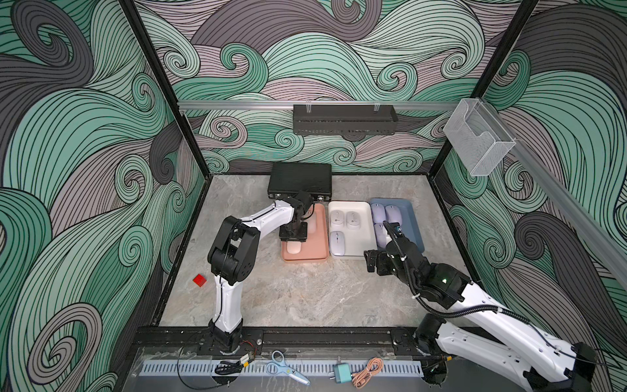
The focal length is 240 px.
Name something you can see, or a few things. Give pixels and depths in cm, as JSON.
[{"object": "white mouse", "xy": [337, 216], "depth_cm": 103.7}, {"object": "black case", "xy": [318, 177], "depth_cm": 113.0}]
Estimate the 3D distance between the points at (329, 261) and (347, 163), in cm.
53.8
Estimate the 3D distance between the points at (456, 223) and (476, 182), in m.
0.22
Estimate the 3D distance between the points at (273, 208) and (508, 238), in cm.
80.6
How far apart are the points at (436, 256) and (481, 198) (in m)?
0.29
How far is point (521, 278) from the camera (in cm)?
76.4
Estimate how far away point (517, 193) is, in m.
0.78
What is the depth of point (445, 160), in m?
1.17
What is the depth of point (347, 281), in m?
0.88
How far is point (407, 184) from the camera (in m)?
1.20
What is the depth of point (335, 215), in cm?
104.3
